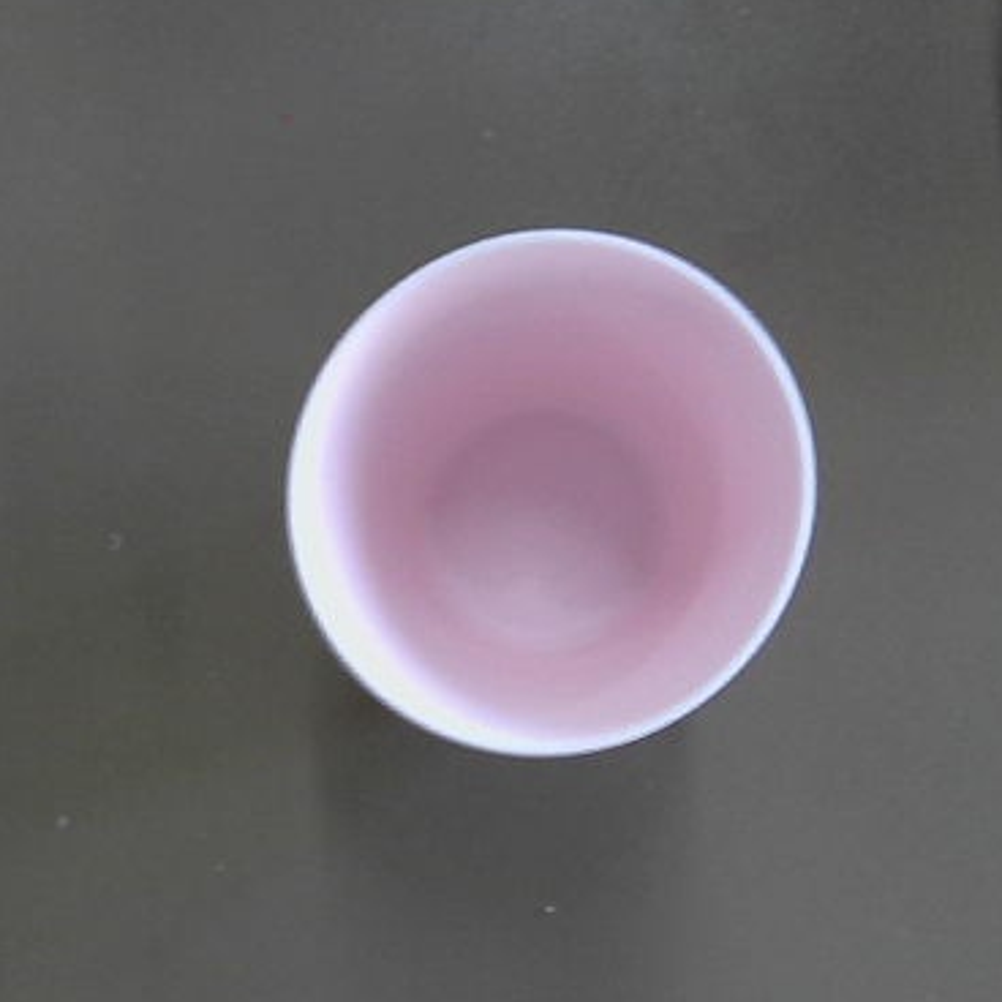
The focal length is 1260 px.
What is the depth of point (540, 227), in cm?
27.0
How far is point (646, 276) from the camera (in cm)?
18.8
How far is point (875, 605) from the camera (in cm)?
25.7
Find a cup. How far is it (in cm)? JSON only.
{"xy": [554, 488], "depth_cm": 26.5}
